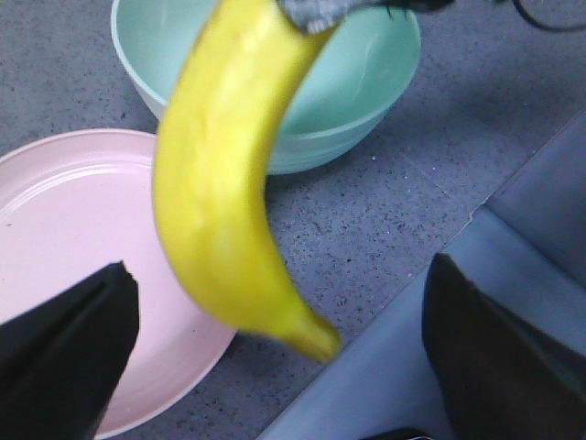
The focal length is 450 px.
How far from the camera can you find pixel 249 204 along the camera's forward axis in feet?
0.516

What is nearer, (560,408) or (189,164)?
(560,408)

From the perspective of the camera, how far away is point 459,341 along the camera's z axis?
91 millimetres

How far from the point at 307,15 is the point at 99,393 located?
114mm

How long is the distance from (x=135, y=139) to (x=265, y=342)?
0.167 metres

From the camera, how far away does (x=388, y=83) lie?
0.303 meters

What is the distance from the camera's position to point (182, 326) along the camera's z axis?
278mm

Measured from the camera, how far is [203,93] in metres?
0.147

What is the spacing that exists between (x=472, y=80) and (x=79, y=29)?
1.183ft

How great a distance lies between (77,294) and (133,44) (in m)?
0.244

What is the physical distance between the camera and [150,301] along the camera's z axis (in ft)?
0.931

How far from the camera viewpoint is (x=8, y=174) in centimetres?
30.0

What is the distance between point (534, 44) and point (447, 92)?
0.419ft

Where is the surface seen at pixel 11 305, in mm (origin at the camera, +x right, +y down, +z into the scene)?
(-171, 64, 274)

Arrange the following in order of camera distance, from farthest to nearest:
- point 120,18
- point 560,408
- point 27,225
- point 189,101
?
point 27,225 > point 120,18 > point 189,101 > point 560,408

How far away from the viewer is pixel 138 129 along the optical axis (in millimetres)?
353

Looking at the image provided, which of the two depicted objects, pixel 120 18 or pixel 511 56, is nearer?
pixel 120 18

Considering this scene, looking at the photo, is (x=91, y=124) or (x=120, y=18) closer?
(x=120, y=18)

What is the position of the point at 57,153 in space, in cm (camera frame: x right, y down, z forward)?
(-16.4, -3.2, 31.3)

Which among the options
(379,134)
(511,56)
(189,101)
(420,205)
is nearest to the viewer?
(189,101)

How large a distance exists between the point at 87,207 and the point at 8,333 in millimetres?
258

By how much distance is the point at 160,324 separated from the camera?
0.912ft

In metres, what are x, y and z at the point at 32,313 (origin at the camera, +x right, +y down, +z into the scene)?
(-0.044, 0.019, 0.077)
